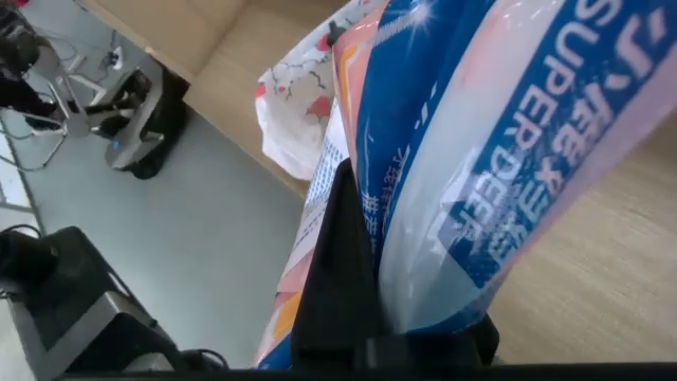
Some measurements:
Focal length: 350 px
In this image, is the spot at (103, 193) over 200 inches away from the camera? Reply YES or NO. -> NO
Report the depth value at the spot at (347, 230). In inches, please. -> 3.2 inches
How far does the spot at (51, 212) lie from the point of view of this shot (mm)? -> 2320 millimeters
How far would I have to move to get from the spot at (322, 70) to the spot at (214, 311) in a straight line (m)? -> 1.301 meters
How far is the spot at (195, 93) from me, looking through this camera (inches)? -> 30.6 inches
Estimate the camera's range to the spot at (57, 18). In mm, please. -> 2650 millimeters
